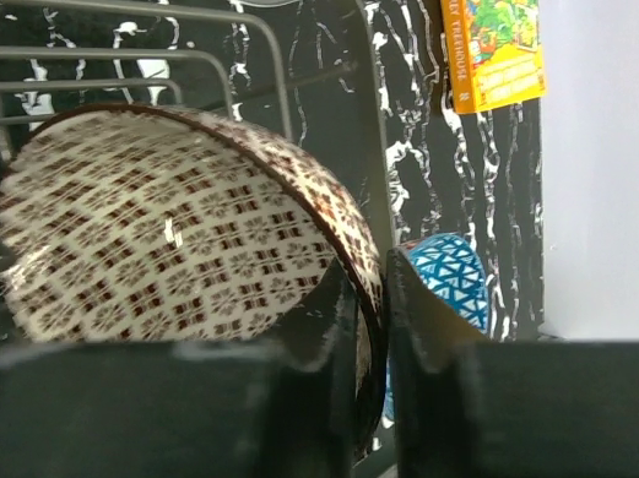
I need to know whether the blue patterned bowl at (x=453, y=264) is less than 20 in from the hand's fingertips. Yep.
